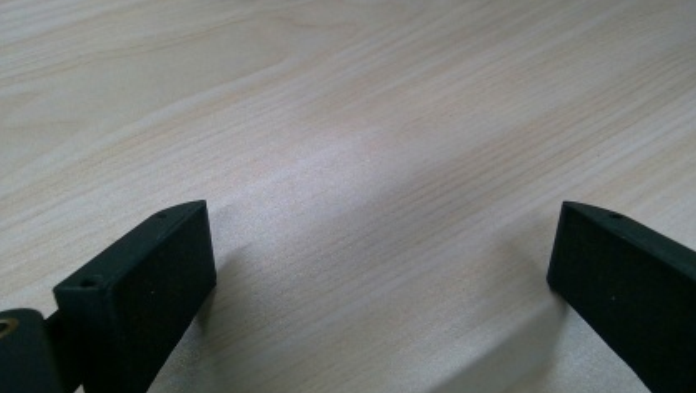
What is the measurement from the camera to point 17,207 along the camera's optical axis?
0.125 m

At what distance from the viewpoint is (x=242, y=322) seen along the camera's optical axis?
0.356ft

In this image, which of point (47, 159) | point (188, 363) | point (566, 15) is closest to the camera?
point (188, 363)

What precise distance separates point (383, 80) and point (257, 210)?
0.251 ft

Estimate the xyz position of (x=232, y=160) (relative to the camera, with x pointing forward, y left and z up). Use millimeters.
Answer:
(135, 43, 13)

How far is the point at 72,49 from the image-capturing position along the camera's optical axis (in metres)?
0.162

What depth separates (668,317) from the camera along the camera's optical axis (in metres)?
0.067

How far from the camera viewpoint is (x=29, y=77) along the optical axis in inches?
6.02

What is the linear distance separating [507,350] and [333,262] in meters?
0.058

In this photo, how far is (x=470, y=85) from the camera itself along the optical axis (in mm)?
153

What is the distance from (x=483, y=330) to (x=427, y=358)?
0.020m

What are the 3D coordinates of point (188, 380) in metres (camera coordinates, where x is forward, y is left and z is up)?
(0.101, 0.045, -0.052)

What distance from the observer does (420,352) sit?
105mm

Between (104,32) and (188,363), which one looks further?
(104,32)

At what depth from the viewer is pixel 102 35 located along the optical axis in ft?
0.543

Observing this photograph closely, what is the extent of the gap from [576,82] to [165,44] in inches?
7.18

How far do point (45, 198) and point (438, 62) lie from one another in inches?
6.33

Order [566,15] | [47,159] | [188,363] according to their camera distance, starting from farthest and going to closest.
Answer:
[566,15]
[47,159]
[188,363]

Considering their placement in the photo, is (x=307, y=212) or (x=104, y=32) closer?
(x=307, y=212)

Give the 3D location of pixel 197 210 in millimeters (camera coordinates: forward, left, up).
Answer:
(84, 35, -3)

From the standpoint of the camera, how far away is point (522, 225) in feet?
0.406

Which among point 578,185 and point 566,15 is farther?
point 566,15

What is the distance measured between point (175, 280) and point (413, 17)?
0.158 meters
